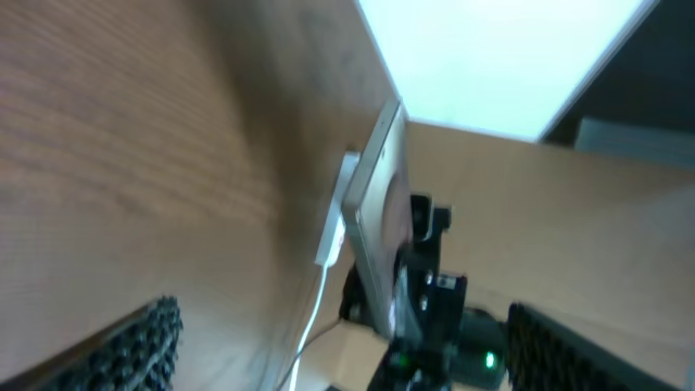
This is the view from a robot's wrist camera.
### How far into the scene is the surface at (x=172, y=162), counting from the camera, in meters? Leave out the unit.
0.288

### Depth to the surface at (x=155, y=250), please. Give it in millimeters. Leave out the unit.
294

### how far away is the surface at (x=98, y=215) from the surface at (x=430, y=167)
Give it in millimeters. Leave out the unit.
903

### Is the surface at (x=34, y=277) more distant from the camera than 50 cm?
No

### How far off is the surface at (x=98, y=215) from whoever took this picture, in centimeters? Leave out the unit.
24.0

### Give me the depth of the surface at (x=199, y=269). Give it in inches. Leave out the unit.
13.9

